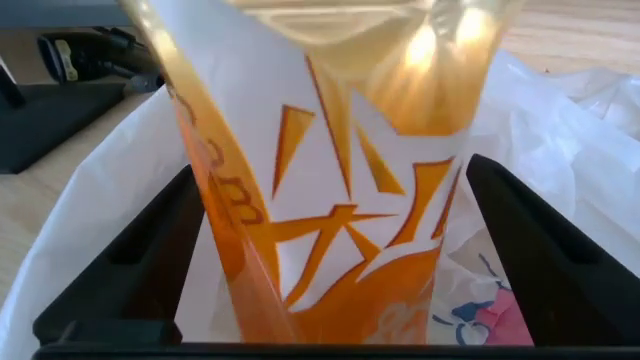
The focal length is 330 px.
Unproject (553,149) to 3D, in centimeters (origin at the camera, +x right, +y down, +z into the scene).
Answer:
(11.2, -1.5, 15.3)

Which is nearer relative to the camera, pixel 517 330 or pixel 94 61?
pixel 517 330

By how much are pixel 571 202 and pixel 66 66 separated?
1.815ft

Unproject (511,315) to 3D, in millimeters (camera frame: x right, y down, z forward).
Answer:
(92, 63, 153)

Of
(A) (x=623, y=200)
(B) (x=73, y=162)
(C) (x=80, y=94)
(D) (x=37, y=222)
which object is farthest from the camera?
(C) (x=80, y=94)

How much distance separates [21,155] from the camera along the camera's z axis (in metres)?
0.288

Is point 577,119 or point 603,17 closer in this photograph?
point 577,119

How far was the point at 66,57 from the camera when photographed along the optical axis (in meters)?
0.429

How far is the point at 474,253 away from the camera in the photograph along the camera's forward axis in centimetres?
17.1

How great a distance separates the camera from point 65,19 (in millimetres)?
261

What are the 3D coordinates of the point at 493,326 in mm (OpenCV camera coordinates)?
(82, 67, 150)

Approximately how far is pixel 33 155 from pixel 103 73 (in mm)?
194

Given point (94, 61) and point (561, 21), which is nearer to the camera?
point (561, 21)

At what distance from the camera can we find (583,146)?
0.505ft

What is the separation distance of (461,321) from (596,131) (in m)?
0.111

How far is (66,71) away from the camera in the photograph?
1.426 feet

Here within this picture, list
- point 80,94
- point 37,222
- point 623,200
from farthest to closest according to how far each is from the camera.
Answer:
point 80,94
point 37,222
point 623,200

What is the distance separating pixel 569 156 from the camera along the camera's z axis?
15.4 cm

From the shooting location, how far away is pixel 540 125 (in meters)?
0.149

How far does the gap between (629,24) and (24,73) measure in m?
0.695

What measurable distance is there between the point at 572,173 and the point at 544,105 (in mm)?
36

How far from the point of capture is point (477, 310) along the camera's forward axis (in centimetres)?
15.6

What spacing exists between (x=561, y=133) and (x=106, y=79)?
1.609 feet
